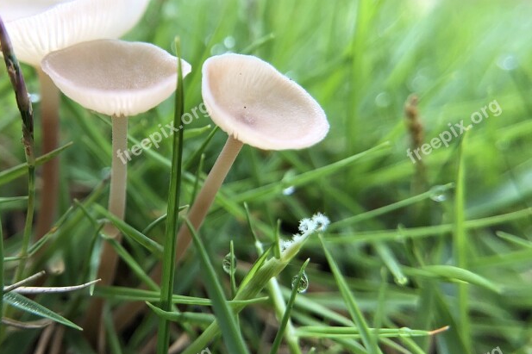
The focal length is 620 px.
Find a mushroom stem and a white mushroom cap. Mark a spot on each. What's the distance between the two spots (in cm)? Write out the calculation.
Mushroom stem: at (109, 229), depth: about 10.0 cm
White mushroom cap: at (52, 17), depth: about 8.5 cm
Offset in the image plane: about 3.2 cm
Depth offset = 10.0 - 8.5 = 1.5 cm
Total distance = sqrt(offset in the image plane^2 + depth offset^2) = sqrt(3.2^2 + 1.5^2) = 3.5 cm
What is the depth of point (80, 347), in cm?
10.0
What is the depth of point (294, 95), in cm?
9.0
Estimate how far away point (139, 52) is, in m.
0.09
